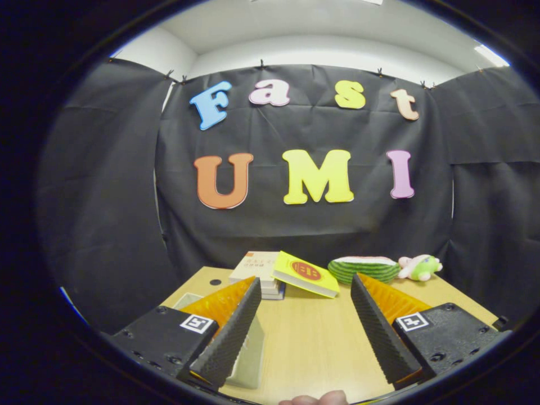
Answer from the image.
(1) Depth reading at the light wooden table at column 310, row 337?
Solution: Approx. 36.4 cm
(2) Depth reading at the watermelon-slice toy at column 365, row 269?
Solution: Approx. 57.8 cm
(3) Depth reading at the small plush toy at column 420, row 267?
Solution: Approx. 51.0 cm
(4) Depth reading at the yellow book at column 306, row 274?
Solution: Approx. 60.7 cm
